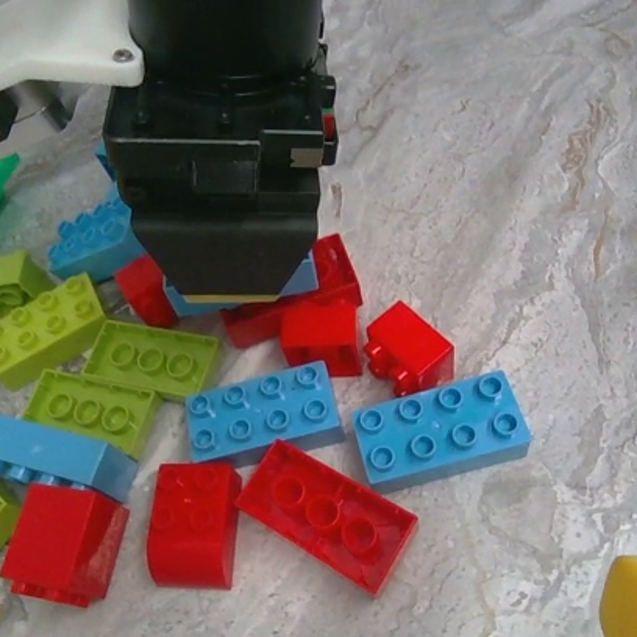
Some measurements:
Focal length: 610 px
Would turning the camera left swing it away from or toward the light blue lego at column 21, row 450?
toward
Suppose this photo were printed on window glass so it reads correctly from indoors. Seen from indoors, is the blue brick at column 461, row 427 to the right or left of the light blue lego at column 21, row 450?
right
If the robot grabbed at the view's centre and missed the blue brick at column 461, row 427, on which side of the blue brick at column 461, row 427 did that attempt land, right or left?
left
